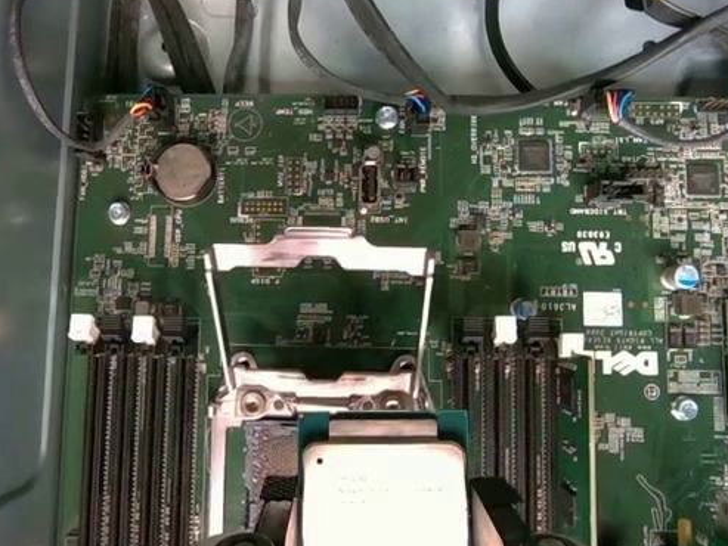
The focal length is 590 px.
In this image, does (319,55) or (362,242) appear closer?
(362,242)

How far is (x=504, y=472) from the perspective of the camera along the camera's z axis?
0.644 feet

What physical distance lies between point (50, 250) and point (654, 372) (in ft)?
0.686

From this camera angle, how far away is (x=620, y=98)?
18.7 centimetres

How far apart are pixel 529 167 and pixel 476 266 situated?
0.040 meters

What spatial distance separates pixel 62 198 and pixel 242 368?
88mm

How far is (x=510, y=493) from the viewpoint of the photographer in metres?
0.132

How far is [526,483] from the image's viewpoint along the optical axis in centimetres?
19.6

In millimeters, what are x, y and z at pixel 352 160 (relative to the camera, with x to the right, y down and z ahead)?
(-4, -40, 205)

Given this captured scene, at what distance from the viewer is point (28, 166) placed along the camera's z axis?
17.9 cm

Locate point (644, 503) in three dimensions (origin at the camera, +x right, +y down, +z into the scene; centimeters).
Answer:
(9.3, 7.6, 19.8)

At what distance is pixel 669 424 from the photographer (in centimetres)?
19.9

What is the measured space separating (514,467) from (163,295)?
0.434 feet

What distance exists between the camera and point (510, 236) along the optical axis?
8.01 inches

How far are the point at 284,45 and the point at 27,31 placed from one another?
0.295ft

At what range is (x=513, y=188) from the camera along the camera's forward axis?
20.5 cm

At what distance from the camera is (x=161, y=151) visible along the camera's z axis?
19.9 centimetres

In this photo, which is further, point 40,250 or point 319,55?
point 319,55

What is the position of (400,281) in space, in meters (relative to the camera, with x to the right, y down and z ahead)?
(0.013, 0.003, 0.202)

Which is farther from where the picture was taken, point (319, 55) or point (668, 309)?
point (319, 55)

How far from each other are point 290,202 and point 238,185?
2.0 centimetres
